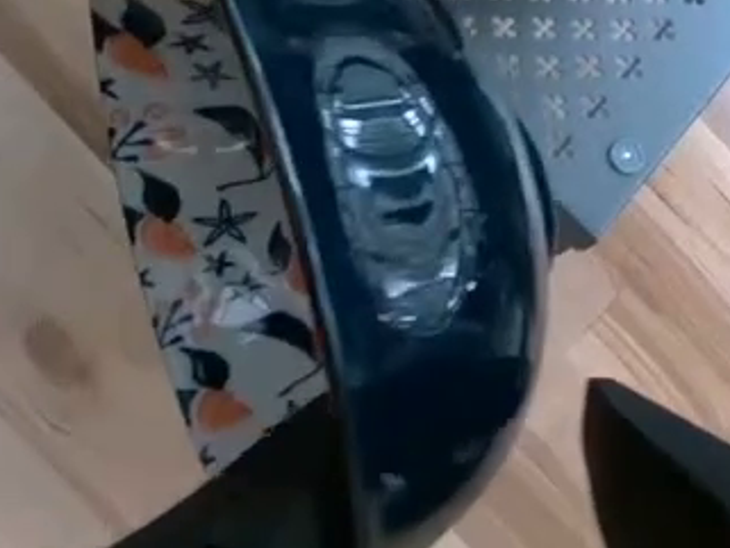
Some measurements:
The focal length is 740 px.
Identify the one closer to the camera: the point at (x=699, y=226) or the point at (x=526, y=301).
point at (x=526, y=301)
Identify the one closer to the camera: the point at (x=178, y=392) or the point at (x=339, y=353).
point at (x=339, y=353)
Identify the one closer to the camera: the point at (x=276, y=226) or the point at (x=305, y=42).
point at (x=305, y=42)
So how far away from us is the point at (x=80, y=119) in this picture, in centimeters? Digits only.
31.8
Can you measure the point at (x=276, y=226) to the point at (x=178, y=392), in centimeters? Digits only.
4.4
I need the actual distance from the point at (x=526, y=301) to the point at (x=699, y=226), not the on-screen one. Measure in centimeters. Digits only.
29.5
Could you work out the distance between the point at (x=305, y=42) and the point at (x=339, y=353), in centimeters? Digits only.
2.9
